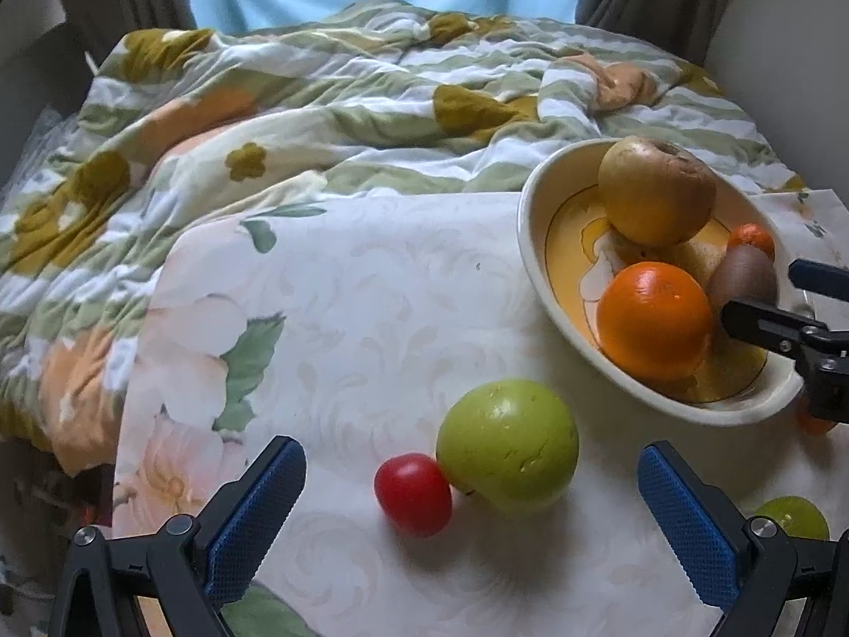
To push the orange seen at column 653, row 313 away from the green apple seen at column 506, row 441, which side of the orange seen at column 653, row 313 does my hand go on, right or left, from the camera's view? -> Left
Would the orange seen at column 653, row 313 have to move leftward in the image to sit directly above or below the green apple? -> Yes
